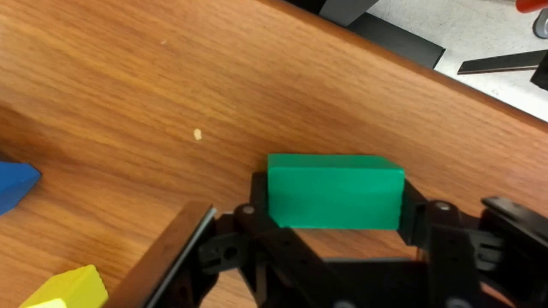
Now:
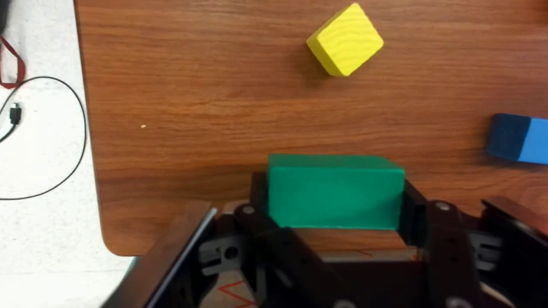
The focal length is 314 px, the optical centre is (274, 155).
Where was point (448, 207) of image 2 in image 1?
on the gripper
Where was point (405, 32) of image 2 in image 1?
hidden
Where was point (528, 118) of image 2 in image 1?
out of view
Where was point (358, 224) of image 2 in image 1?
moved
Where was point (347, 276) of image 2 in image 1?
on the gripper
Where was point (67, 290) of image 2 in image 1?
out of view
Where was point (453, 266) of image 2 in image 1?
on the gripper
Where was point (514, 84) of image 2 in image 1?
out of view
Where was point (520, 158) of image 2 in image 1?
out of view
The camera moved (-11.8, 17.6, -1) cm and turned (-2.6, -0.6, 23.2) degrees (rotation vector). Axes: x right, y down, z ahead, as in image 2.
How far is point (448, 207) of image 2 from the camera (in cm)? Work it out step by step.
Same point in image 1: it moves with the camera, so can't triangulate
Depth ≈ 12.3 cm
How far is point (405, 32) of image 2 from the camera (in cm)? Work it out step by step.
Same point in image 1: hidden, so can't triangulate
Depth ≈ 20.3 cm
